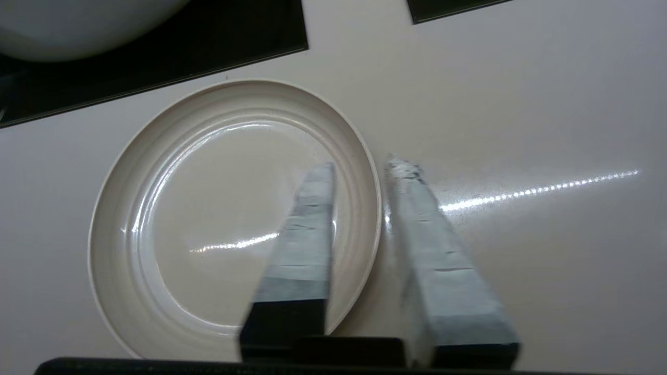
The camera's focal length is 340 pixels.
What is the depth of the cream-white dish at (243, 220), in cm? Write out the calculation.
Actual size ≈ 19.8 cm
Opposite edges: (93, 220), (381, 220)
Size in the image = 381 - 93 = 288 px
Depth = focal length · actual size / size in the image = 340 · 19.8 / 288 = 23.4 cm
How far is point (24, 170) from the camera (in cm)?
28.5
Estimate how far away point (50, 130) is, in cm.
29.4
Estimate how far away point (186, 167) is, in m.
0.254
